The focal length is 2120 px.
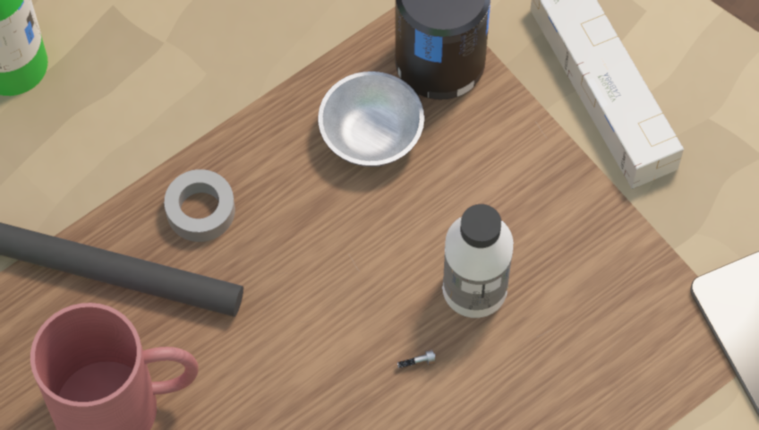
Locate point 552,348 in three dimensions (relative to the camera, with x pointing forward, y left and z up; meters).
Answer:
(1.626, -0.133, -0.102)

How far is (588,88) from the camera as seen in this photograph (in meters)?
1.686

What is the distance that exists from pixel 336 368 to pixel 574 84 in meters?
0.310

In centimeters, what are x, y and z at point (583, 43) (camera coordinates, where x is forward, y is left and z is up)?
(169.8, -16.3, 13.7)

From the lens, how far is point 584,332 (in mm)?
1631

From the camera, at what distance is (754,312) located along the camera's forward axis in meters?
1.629

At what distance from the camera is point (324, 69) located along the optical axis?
1.730 m

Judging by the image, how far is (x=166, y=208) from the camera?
1.656 metres

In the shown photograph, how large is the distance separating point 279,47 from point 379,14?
0.287 ft

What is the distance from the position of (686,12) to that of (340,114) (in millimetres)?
303

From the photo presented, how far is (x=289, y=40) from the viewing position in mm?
1742

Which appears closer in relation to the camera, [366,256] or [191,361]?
[191,361]

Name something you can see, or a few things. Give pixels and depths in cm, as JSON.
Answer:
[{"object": "can", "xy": [441, 45], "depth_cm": 163.3}]

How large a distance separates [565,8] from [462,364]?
308 mm

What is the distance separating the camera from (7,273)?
1654mm

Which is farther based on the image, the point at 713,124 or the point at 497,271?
the point at 713,124

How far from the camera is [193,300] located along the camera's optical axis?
1.623m
